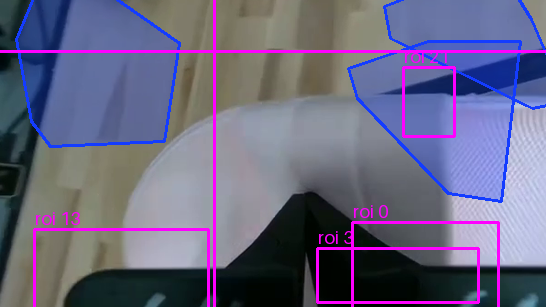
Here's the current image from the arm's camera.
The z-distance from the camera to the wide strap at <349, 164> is 11.2cm.
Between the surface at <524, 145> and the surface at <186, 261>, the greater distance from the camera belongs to the surface at <186, 261>.
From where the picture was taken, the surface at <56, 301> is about 37.6cm away.
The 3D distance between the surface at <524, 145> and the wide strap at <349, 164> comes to 6.4cm.
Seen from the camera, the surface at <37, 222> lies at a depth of 40.2cm.
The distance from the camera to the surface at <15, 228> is 41.0cm.
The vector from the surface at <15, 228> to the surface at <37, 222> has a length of 3.8cm.
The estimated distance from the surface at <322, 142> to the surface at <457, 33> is 25.4cm.
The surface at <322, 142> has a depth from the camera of 11.3cm.
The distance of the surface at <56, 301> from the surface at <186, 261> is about 36.3cm.
